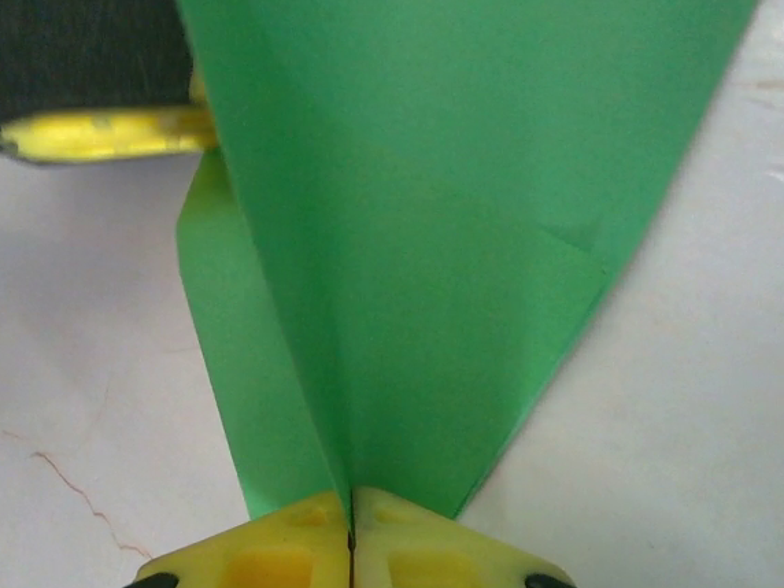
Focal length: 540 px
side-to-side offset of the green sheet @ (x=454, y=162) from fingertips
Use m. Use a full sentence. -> In the left-right direction, the green sheet @ (x=454, y=162) is displaced from the claw by 0.018 meters to the right.
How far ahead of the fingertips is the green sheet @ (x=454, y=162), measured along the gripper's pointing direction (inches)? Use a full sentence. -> The fingertips would come level with the green sheet @ (x=454, y=162) after a forward move of 1.2 inches.
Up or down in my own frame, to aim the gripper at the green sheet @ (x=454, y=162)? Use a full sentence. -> To aim directly at the green sheet @ (x=454, y=162), the end effector must shift, in its own frame, up.
